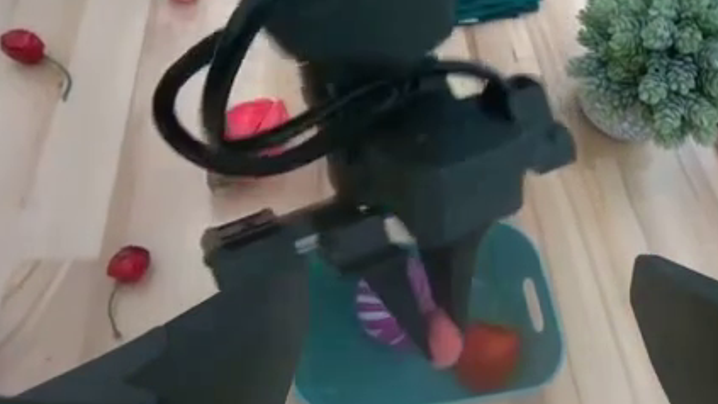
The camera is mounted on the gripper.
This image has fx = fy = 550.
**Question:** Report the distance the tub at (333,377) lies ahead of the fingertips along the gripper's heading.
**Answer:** 16.6 cm

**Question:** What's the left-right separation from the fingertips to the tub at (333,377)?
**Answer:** 6.6 cm to the left

